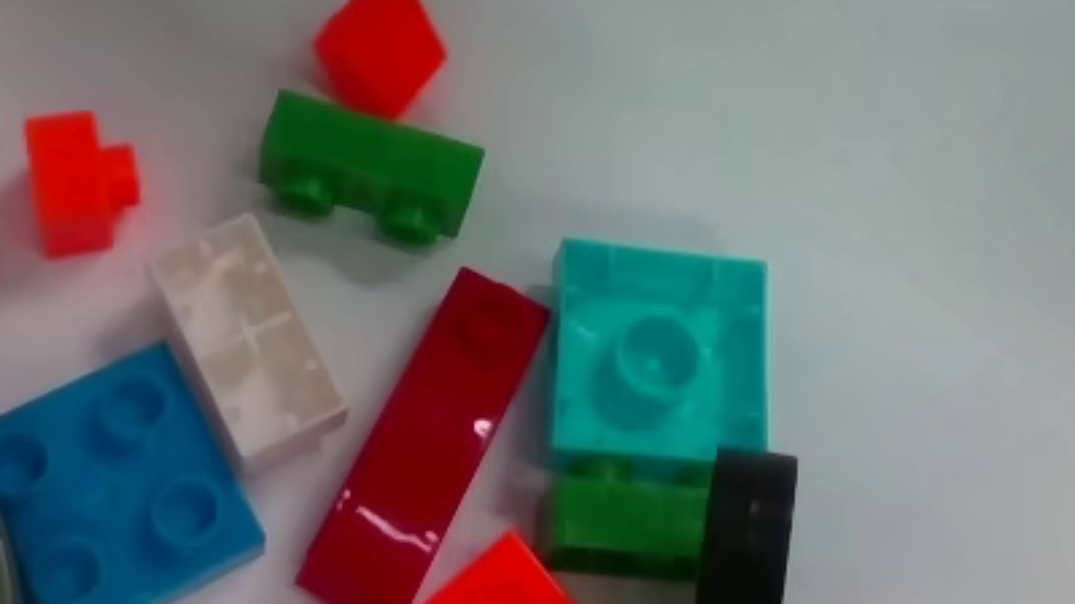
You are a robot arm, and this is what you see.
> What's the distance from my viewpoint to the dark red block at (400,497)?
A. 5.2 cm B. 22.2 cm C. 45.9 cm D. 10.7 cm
B. 22.2 cm
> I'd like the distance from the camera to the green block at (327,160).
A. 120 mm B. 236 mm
B. 236 mm
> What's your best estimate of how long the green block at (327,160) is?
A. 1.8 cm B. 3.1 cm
B. 3.1 cm
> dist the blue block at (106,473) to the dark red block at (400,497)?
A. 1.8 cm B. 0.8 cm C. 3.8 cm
C. 3.8 cm
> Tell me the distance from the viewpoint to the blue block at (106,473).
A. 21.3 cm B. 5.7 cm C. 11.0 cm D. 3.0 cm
A. 21.3 cm
